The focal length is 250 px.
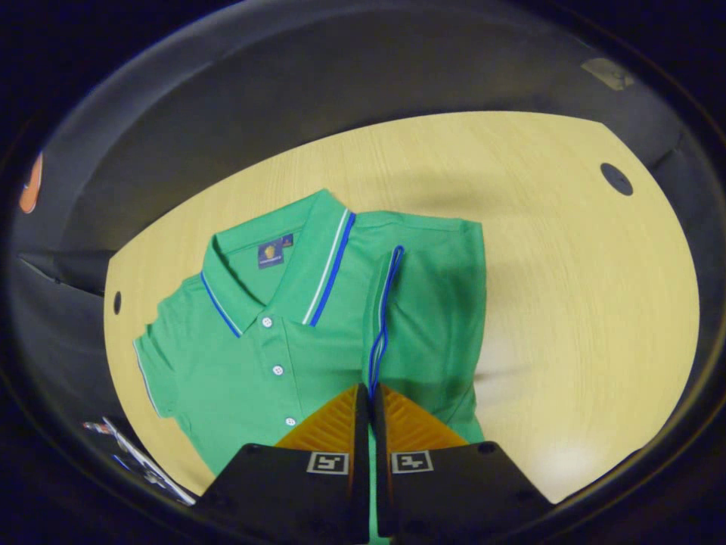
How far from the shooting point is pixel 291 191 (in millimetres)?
238

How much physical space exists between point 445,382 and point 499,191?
0.186m

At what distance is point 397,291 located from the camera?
180 mm

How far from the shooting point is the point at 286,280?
199 mm

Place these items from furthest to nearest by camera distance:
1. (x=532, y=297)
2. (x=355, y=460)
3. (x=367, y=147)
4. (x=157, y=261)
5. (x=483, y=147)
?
(x=157, y=261) → (x=367, y=147) → (x=483, y=147) → (x=532, y=297) → (x=355, y=460)

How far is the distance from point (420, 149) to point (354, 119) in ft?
0.304

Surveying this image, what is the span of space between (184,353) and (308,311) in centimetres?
17.9

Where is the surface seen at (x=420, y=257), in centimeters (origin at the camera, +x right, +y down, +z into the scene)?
(4.5, -1.3, 18.3)

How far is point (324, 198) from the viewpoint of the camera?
0.211 m

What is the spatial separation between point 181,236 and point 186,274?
0.076 m

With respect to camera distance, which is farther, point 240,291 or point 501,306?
point 240,291

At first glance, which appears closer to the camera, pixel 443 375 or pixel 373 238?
pixel 443 375

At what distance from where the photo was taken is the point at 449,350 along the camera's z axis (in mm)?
159

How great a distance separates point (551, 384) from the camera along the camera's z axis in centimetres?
12.2

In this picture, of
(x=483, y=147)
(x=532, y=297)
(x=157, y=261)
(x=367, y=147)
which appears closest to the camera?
(x=532, y=297)

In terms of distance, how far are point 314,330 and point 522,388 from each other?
17.2 centimetres

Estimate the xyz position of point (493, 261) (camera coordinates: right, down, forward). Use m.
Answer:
(0.100, -0.010, 0.165)

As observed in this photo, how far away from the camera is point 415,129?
0.748 feet

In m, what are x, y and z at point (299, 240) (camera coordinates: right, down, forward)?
(-0.056, -0.032, 0.206)

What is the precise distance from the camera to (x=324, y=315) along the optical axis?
189 millimetres

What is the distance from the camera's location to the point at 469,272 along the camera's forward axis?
17.0 centimetres

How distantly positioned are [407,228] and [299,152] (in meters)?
0.185

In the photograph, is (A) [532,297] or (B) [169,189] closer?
(A) [532,297]
